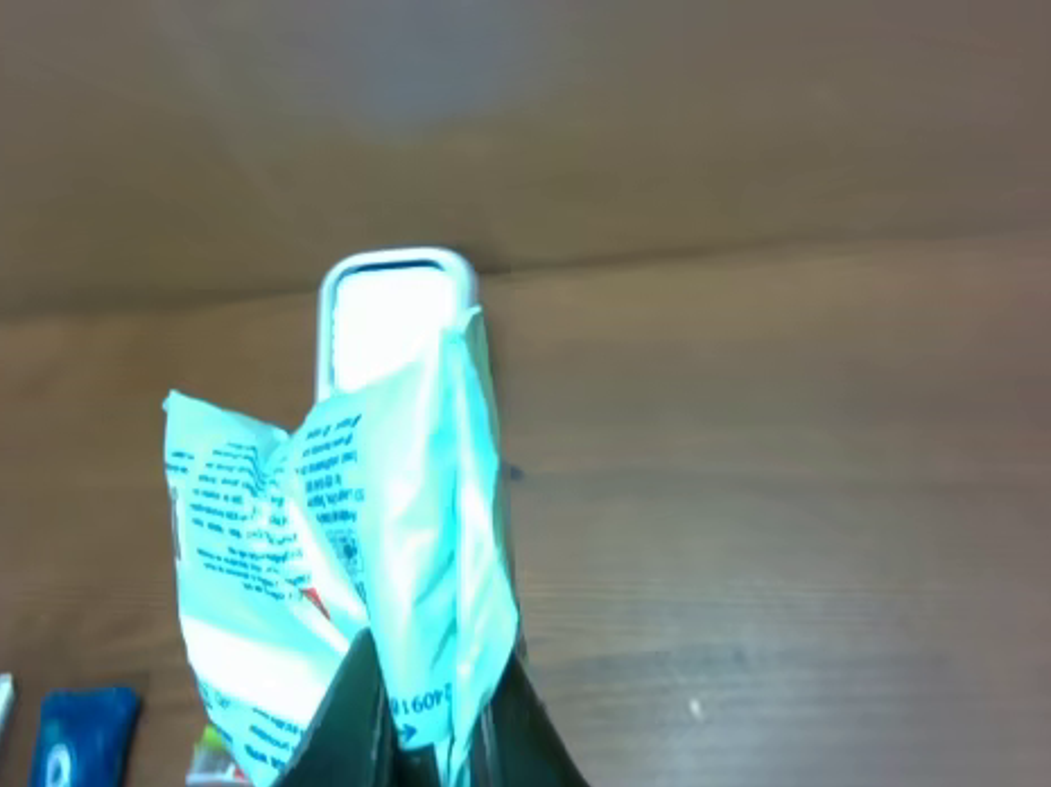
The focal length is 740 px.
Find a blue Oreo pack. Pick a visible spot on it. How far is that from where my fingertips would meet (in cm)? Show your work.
Where the fingertips would meet: at (430, 672), depth ≈ 9.5 cm
Blue Oreo pack: at (73, 783), depth ≈ 38.9 cm
Ahead = object depth − fingertip depth = 38.9 − 9.5 = 29.4 cm
Right of the fingertips ≈ -19.2 cm
Down from the fingertips ≈ 16.9 cm
Total distance = √(ahead² + right² + down²) = √(29.4² + (-19.2)² + 16.9²) = 39.0 cm
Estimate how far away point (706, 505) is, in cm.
42.5
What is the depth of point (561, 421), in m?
0.48
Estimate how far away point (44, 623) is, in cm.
48.4
